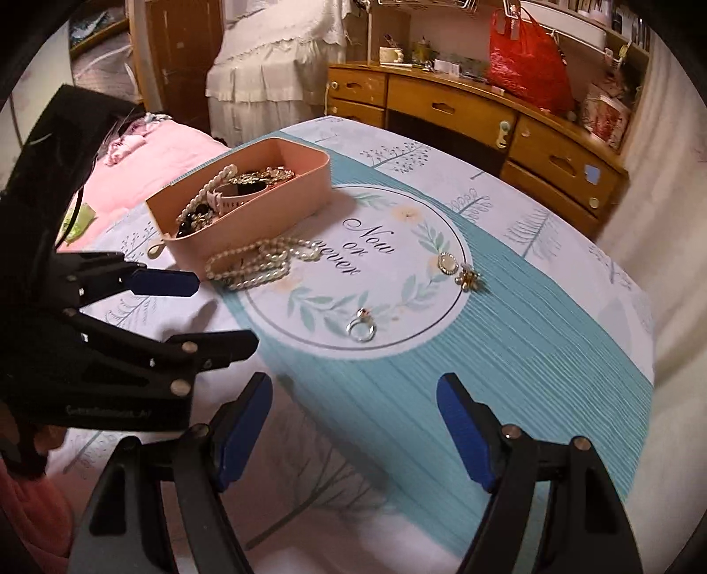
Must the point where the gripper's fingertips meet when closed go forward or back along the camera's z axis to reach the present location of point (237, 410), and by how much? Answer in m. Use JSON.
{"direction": "back", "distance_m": 0.047}

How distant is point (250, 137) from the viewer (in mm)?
1374

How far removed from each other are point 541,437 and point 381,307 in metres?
0.148

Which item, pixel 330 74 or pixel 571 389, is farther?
pixel 330 74

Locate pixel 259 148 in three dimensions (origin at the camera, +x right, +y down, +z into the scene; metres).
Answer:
(-0.116, -0.189, 0.275)

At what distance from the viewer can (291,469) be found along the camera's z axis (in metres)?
0.127

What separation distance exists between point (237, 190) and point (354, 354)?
8.17 inches

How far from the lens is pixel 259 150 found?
0.906 feet

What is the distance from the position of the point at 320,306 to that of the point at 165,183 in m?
0.734

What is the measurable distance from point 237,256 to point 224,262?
1.2 centimetres

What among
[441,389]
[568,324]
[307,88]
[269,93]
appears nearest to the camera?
[441,389]

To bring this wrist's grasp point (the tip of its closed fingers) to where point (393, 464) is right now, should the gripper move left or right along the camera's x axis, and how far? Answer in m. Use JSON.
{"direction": "right", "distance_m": 0.020}

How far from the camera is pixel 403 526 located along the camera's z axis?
0.108m

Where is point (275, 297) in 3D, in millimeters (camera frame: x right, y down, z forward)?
(-59, -5, 194)

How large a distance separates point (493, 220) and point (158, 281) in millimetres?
311

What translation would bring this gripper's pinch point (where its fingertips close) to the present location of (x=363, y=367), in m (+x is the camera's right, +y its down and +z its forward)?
(0.004, 0.003, 0.035)

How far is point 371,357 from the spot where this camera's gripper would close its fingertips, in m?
0.040

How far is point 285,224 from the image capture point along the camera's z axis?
0.761ft

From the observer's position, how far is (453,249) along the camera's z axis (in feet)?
0.735

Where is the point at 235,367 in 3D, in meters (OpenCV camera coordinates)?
(-0.078, 0.042, 0.162)

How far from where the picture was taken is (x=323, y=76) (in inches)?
36.46

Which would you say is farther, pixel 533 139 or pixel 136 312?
pixel 533 139

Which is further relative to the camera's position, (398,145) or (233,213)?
(398,145)

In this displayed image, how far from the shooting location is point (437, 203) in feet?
0.867

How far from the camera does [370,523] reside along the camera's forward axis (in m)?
0.110

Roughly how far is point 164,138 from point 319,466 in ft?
4.748

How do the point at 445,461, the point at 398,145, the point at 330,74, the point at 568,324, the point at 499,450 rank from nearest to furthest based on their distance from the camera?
the point at 499,450, the point at 445,461, the point at 568,324, the point at 398,145, the point at 330,74
